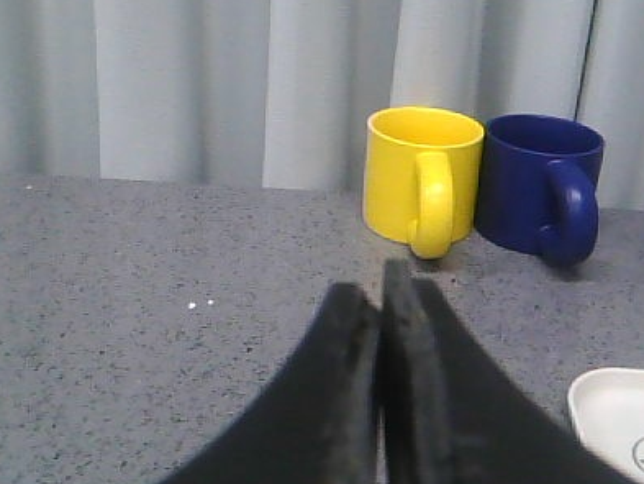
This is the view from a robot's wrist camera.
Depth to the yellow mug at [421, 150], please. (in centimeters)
57.2 centimeters.
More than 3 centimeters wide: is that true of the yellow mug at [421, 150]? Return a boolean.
True
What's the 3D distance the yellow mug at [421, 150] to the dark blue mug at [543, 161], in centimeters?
8.6 centimeters.
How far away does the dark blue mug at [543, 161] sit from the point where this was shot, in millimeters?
569 millimeters.
